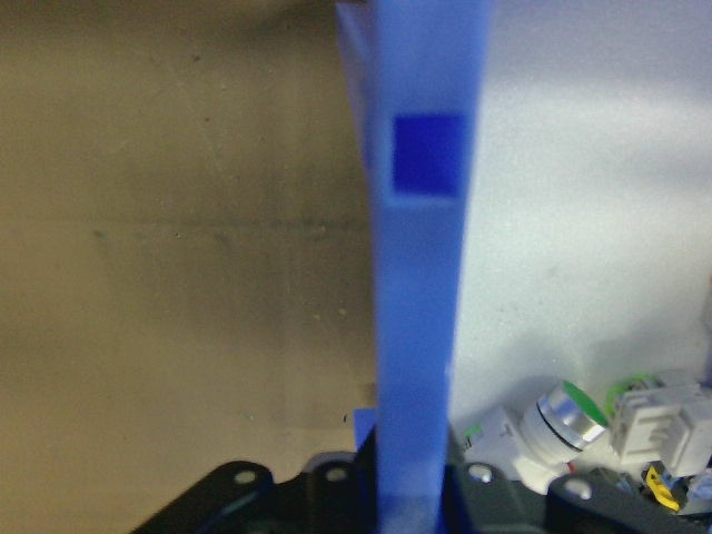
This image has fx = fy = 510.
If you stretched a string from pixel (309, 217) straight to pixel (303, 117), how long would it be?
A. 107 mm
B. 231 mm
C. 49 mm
C

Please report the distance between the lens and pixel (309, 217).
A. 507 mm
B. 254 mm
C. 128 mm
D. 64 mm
B

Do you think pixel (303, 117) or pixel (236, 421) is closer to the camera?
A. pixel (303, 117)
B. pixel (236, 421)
A

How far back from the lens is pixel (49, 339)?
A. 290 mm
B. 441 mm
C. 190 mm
A

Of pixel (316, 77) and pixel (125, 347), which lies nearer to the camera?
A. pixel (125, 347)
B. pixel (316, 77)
B

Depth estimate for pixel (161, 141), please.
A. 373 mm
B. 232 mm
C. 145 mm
B

